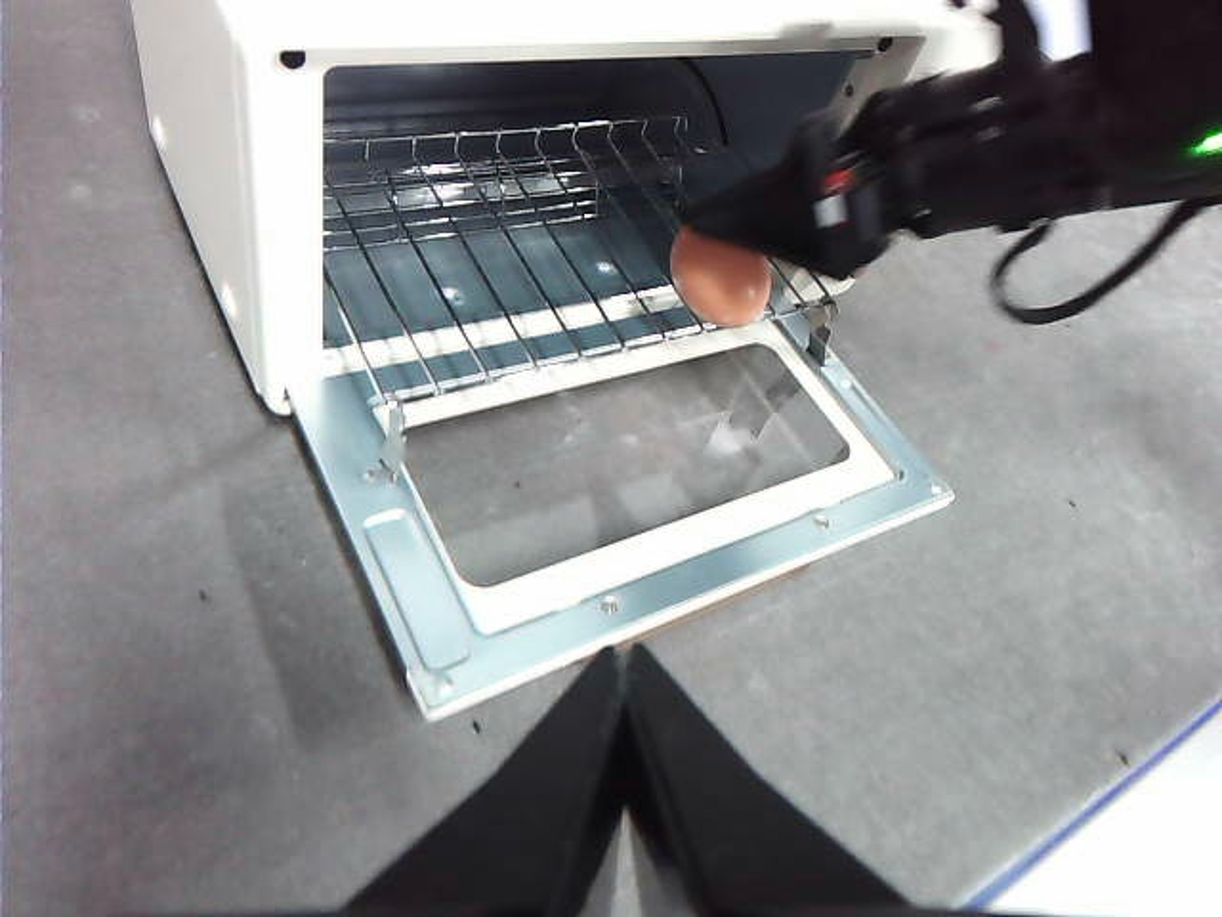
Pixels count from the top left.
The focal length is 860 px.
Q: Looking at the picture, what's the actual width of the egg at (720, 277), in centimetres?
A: Roughly 5.1 centimeters.
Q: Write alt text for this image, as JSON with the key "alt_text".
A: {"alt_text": "A black robotic gripper holding a rounded orange-brown object at the front of an open white toaster oven with a wire rack, on a grey surface."}
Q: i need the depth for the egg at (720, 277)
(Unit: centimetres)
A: Somewhere near 41.9 centimeters.
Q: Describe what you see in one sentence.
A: A black robot arm holds a rounded orange-brown object over the wire rack of a white toaster oven, which sits on a grey surface with its glass door folded down.
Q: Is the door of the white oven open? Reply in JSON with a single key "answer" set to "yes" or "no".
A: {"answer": "yes"}
